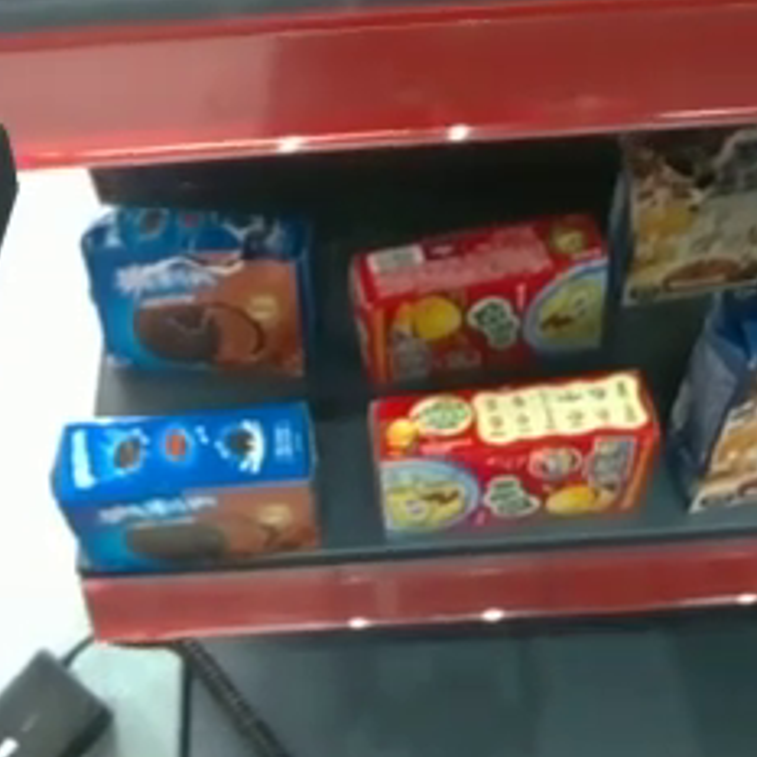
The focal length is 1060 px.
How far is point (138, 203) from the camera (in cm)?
65.3
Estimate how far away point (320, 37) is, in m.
0.282
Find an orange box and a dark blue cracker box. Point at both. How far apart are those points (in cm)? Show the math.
Orange box: pixel (495, 453), depth ~ 53.1 cm
Dark blue cracker box: pixel (180, 485), depth ~ 51.9 cm
Offset in the image plane ~ 15.6 cm
Depth offset = 53.1 - 51.9 = 1.2 cm
Straight-line distance = sqrt(offset in the image plane**2 + depth offset**2) = sqrt(15.6**2 + 1.2**2) = 15.6 cm
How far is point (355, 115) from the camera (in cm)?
29.2
